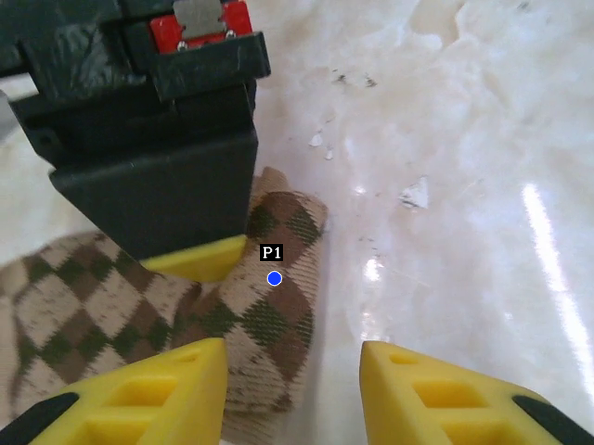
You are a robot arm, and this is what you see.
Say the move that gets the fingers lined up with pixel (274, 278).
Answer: Left 0.3in, up 0.0in
